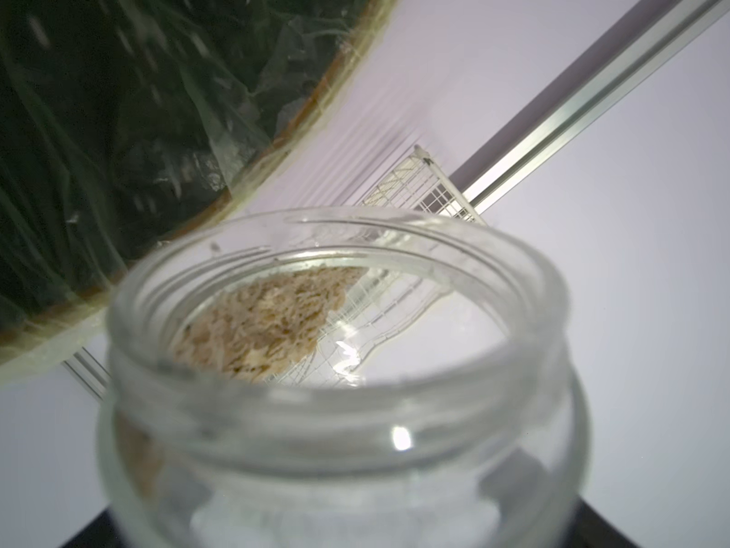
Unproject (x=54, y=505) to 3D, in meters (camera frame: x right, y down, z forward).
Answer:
(-0.475, 0.330, 0.438)

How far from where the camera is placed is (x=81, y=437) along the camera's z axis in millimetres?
498

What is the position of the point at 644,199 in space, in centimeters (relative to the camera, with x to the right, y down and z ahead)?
(26.0, -6.5, 30.9)

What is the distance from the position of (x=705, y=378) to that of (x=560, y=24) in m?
0.361

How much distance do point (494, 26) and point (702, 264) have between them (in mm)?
291

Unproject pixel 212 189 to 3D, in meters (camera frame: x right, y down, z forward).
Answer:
(-0.076, -0.039, 0.146)

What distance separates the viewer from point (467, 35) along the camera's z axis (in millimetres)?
316

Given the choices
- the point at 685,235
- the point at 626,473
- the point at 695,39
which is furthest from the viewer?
the point at 626,473

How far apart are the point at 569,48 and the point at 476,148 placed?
0.107m

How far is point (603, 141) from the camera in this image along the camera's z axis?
299 millimetres

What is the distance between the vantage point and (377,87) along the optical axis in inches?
13.68

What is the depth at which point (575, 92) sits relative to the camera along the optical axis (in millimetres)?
287

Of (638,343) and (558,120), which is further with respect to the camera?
(638,343)

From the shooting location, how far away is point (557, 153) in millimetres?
306

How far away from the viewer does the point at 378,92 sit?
1.145 feet

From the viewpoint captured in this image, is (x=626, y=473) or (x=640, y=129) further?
(x=626, y=473)

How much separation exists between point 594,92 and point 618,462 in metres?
0.380

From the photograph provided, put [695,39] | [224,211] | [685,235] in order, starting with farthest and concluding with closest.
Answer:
1. [685,235]
2. [695,39]
3. [224,211]

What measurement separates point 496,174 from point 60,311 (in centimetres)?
33.4

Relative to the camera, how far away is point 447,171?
346mm

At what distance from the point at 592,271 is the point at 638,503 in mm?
282

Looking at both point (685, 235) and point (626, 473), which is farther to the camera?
point (626, 473)

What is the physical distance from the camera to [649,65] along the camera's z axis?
27.6 centimetres
